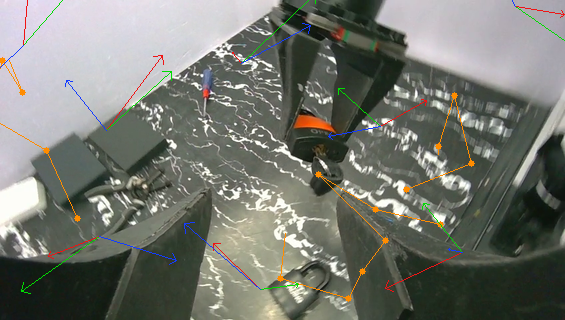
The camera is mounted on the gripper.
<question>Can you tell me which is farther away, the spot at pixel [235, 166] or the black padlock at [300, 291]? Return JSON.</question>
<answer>{"answer": "spot at pixel [235, 166]"}</answer>
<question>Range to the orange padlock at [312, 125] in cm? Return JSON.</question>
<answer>{"answer_cm": 22.6}</answer>
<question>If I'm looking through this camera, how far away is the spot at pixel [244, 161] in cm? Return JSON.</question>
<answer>{"answer_cm": 56.5}</answer>
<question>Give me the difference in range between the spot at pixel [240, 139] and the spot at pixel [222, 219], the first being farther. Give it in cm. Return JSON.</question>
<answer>{"answer_cm": 10.0}</answer>
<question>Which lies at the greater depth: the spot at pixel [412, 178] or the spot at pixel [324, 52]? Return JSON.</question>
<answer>{"answer": "spot at pixel [324, 52]"}</answer>
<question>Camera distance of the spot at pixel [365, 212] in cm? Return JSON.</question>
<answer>{"answer_cm": 11.1}</answer>
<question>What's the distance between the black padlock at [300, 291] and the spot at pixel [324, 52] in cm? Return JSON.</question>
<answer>{"answer_cm": 58.1}</answer>
